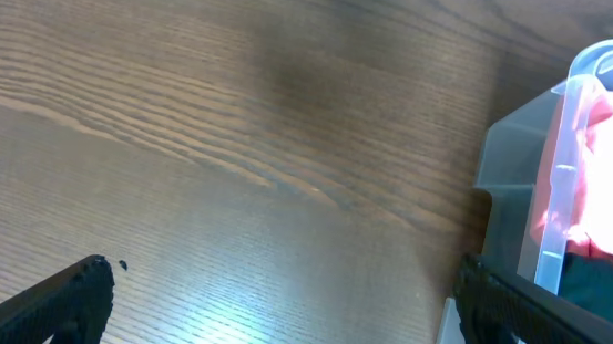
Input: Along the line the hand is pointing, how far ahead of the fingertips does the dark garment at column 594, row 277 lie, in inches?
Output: It's 2.8 in.
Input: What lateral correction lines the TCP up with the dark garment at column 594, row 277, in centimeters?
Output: From here, 17.4 cm to the right.
